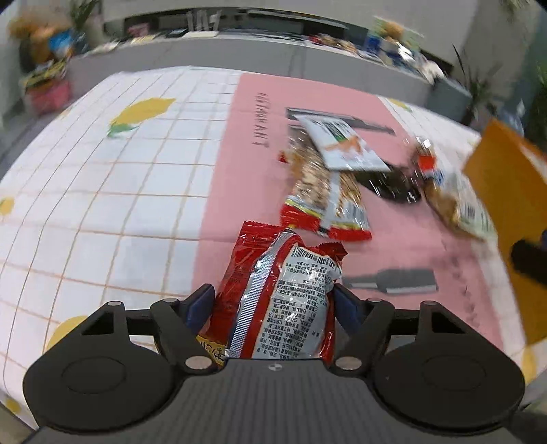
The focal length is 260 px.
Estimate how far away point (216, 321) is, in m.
0.125
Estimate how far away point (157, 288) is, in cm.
17.0
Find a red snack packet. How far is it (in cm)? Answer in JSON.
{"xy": [274, 306], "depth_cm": 12.0}
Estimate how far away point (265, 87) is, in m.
0.396
